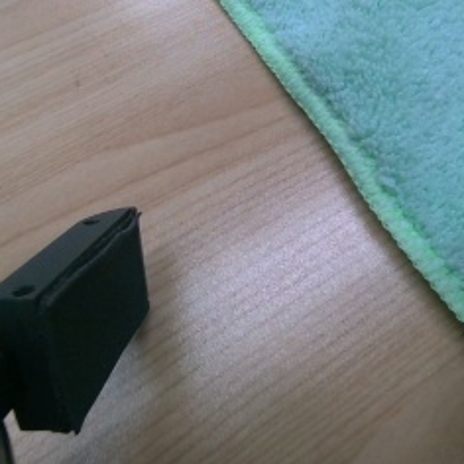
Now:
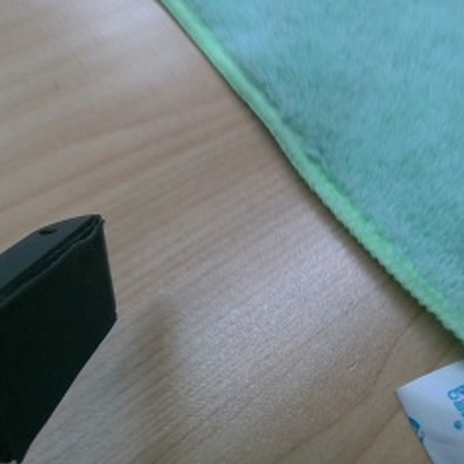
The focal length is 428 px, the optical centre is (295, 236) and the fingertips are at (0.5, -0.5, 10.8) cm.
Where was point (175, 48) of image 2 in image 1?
[216, 35]
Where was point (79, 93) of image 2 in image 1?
[104, 91]
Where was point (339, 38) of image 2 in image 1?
[419, 31]
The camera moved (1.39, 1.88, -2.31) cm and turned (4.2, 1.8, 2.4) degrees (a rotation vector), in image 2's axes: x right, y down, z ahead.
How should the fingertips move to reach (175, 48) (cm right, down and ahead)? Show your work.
In image 1: (216, 35)
Lens distortion: small
Without the rotation = (216, 35) rotated by (-4.2, -1.8, -2.4) degrees = (197, 75)
Shift in y = 75 - 48 = 27 px
Pixels from centre = 75 - 236 = -161 px
Depth = (focal length * move down - pixels from centre * move ahead) / shift = (428 * 1.88 - (-161) * (-2.31)) / 27 = (804.64 - 371.91) / 27 = 432.73 / 27 = 16.0 cm
Right of the camera = (x - centre x) * depth / focal length = (175 - 295) * 16.0 / 428 = -4.5 cm
Down from the camera = (y - centre y) * depth / focal length = (48 - 236) * 16.0 / 428 = -7.0 cm
From the fingertips = (right, down, depth) - fingertips = (-4.5, -7.0, 16.0) - (0.5, -0.5, 10.8) = (-5.0, -6.5, 5.2) cm
Would the fingertips close on that exact spot? no
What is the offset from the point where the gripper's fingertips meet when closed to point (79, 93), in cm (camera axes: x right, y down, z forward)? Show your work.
In image 1: (104, 91)
Lens distortion: small
Without the rotation = (104, 91) rotated by (-4.2, -1.8, -2.4) degrees = (87, 132)
Shift in y = 132 - 93 = 39 px
Pixels from centre = 132 - 236 = -104 px
Depth = (focal length * move down - pixels from centre * move ahead) / shift = (428 * 1.88 - (-104) * (-2.31)) / 39 = (804.64 - 240.24) / 39 = 564.4 / 39 = 14.5 cm
Right of the camera = (x - centre x) * depth / focal length = (79 - 295) * 14.5 / 428 = -7.3 cm
Down from the camera = (y - centre y) * depth / focal length = (93 - 236) * 14.5 / 428 = -4.8 cm
From the fingertips = (right, down, depth) - fingertips = (-7.3, -4.8, 14.5) - (0.5, -0.5, 10.8) = (-7.8, -4.3, 3.7) cm
Would the fingertips close on that exact spot? no
